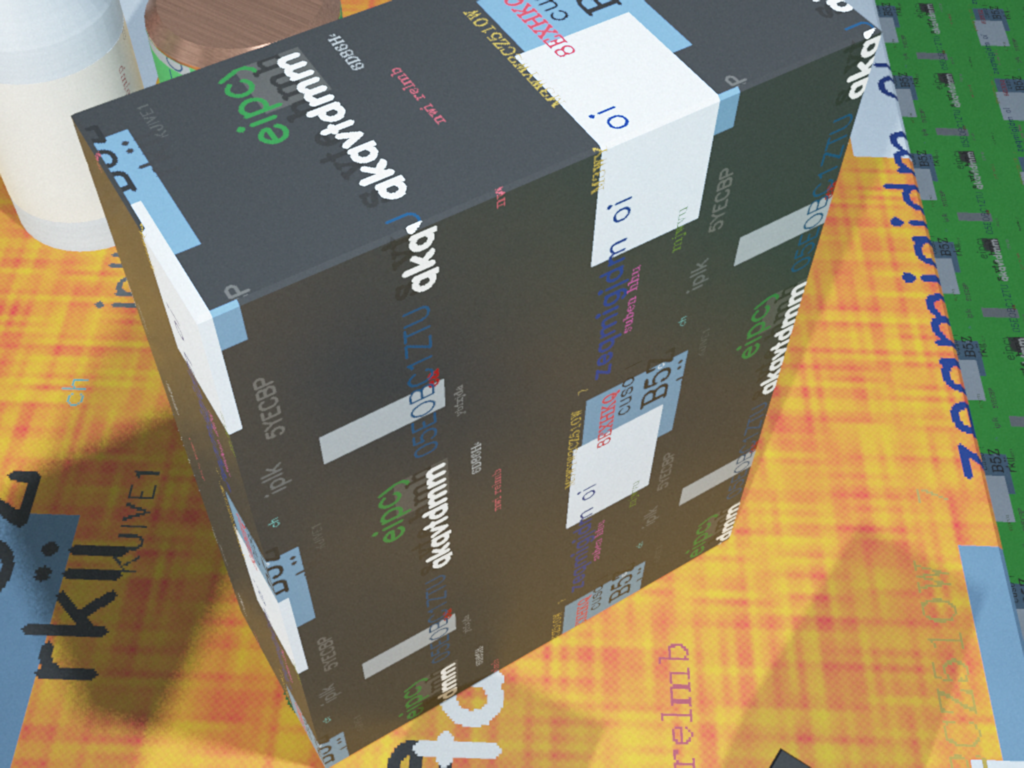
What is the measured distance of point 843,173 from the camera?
49.4cm

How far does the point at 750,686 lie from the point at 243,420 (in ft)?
0.670

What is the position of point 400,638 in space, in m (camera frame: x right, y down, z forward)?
(-0.028, 0.064, 0.314)

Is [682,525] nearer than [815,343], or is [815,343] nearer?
[682,525]

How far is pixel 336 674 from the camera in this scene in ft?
1.012

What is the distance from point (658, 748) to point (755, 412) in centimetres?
9.9

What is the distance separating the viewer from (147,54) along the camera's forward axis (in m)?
0.532

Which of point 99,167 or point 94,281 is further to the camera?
point 94,281

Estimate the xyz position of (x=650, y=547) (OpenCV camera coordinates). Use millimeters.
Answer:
(40, 47, 362)

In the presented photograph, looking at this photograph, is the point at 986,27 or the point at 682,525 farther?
the point at 986,27

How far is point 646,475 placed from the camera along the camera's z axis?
0.325 metres

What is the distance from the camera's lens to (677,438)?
320 millimetres

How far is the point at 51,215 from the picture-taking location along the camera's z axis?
0.449m

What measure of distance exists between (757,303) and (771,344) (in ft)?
0.074

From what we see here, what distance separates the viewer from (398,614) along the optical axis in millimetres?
304

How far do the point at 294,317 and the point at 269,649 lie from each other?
0.534 ft

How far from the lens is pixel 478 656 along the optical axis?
35.0 cm
